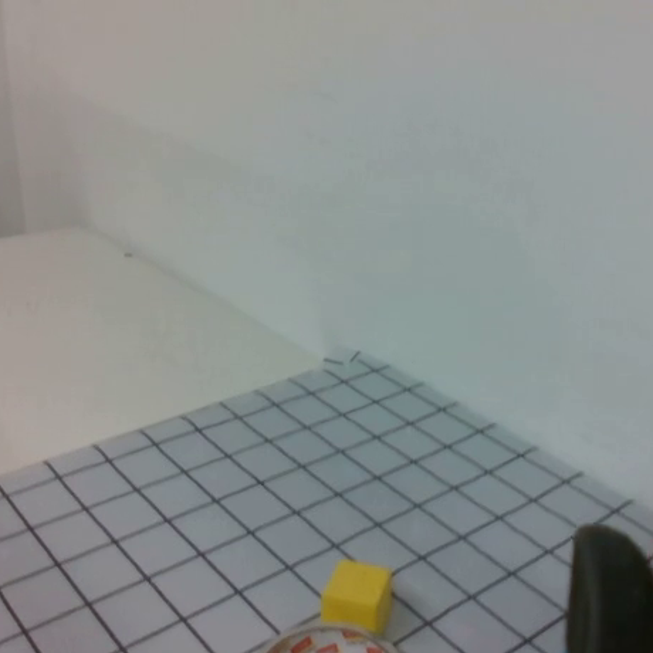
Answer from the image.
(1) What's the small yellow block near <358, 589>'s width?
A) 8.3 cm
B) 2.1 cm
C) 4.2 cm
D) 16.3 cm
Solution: C) 4.2 cm
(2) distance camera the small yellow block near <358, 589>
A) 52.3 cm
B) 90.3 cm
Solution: A) 52.3 cm
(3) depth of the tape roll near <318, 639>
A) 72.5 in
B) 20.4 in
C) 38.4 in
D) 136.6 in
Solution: B) 20.4 in
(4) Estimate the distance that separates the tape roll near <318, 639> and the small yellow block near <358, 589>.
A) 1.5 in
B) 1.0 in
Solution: A) 1.5 in
